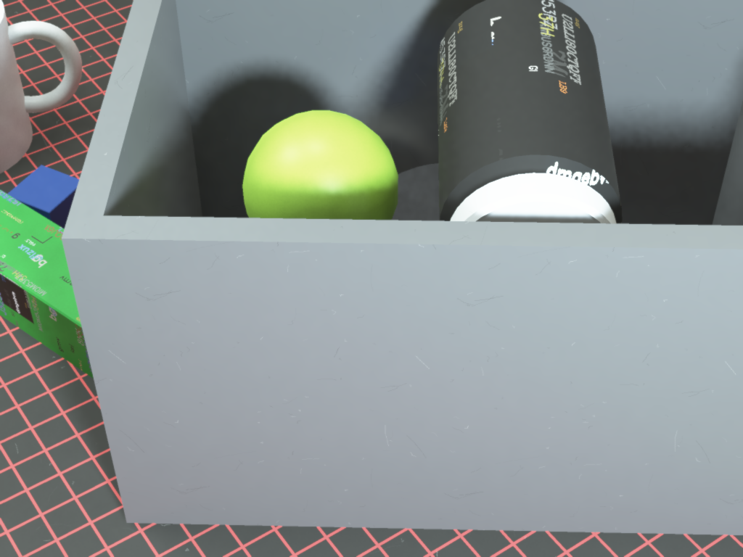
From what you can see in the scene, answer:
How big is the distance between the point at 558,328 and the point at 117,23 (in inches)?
19.44

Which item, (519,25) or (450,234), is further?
(519,25)

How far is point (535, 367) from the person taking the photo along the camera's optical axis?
1.587 ft

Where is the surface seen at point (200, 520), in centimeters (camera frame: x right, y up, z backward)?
(-7.6, -10.7, -55.8)

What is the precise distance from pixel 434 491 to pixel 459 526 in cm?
2.8

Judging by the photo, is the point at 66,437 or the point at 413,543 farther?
the point at 66,437

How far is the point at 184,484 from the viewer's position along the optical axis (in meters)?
0.540

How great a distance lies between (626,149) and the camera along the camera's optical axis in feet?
2.116

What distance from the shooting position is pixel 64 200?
0.676 m

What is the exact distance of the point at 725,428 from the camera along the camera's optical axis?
19.92 inches

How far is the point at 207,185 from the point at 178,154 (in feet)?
0.206

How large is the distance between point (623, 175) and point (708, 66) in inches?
2.95

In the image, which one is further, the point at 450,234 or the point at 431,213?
the point at 431,213

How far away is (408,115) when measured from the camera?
0.634 meters

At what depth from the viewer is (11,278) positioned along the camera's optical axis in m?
0.620

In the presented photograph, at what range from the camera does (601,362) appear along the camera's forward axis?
0.481 meters

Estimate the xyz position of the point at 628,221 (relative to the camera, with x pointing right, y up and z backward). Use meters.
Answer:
(0.138, 0.031, -0.679)
